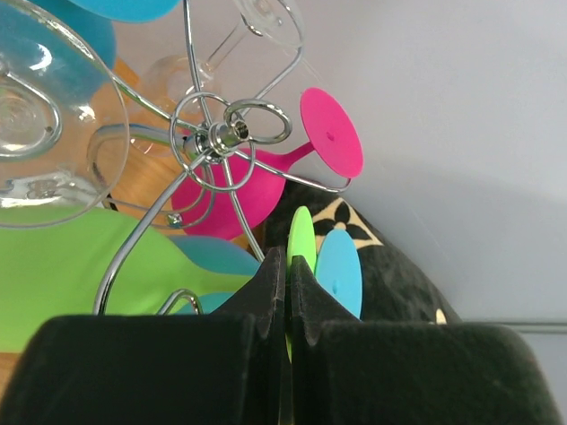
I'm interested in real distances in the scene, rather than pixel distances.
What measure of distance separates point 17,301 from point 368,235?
49.0 centimetres

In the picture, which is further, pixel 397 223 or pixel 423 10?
pixel 397 223

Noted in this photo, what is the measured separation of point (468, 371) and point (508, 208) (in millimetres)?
639

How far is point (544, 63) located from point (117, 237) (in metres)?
0.450

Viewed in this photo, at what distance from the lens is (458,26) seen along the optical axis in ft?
1.202

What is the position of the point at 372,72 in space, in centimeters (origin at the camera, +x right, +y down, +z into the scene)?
(11.2, -17.5, 43.5)

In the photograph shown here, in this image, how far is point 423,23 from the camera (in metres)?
0.374

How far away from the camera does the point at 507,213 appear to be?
1.883ft

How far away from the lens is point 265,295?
0.094m

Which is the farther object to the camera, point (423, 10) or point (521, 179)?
point (521, 179)

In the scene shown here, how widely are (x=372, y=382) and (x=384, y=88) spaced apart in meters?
0.469

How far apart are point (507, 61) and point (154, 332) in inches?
18.52

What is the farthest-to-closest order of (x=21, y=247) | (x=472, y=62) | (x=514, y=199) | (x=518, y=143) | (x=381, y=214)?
(x=381, y=214) → (x=514, y=199) → (x=518, y=143) → (x=472, y=62) → (x=21, y=247)

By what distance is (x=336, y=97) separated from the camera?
18.85 inches

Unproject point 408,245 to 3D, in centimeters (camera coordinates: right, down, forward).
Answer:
(26.0, 6.8, 72.2)

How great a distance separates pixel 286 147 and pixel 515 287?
595 millimetres

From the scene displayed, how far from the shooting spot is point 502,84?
0.403m

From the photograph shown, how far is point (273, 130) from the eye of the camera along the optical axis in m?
0.561

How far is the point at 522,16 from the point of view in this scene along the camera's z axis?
344 millimetres

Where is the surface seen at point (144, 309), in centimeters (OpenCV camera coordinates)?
(-6.5, 4.6, 16.4)

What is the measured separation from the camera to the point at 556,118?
1.374 feet

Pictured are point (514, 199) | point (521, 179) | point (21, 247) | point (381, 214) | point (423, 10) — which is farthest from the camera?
point (381, 214)

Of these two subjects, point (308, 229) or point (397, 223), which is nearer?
point (308, 229)
